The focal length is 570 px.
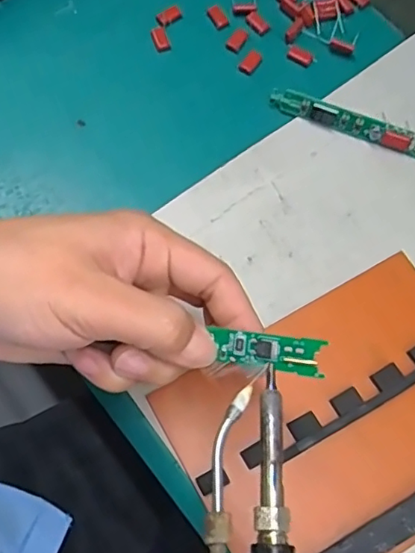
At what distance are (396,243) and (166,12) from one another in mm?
216

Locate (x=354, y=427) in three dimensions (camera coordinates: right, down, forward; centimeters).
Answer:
(7.8, 8.1, 30.6)

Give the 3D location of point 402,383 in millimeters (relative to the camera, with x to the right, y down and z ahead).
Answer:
(106, 58, 314)

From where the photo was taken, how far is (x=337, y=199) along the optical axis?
35.4 centimetres

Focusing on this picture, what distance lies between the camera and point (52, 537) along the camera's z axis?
0.435 metres

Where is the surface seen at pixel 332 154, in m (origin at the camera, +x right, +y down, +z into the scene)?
(0.078, -0.077, 0.363)

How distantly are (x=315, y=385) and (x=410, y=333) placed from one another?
6.3 cm

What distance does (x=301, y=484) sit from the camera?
0.965 feet

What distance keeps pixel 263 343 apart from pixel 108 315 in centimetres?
6.4

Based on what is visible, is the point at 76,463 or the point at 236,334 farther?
the point at 76,463

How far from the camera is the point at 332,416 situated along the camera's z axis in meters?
0.306

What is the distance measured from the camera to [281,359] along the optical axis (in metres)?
0.231

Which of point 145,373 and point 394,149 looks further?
point 394,149

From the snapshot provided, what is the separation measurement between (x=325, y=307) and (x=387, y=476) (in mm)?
95

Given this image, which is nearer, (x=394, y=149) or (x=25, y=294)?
(x=25, y=294)

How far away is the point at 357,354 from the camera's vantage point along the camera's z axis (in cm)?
31.9

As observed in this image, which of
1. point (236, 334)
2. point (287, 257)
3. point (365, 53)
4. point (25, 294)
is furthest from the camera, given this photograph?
point (365, 53)

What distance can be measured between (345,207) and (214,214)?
0.264 feet

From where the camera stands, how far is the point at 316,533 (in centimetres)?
28.6

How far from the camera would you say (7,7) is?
0.394m

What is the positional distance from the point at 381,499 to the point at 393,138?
212mm

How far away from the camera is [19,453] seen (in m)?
0.492

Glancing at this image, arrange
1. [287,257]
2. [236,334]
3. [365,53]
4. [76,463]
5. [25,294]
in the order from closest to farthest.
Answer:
[25,294] < [236,334] < [287,257] < [365,53] < [76,463]
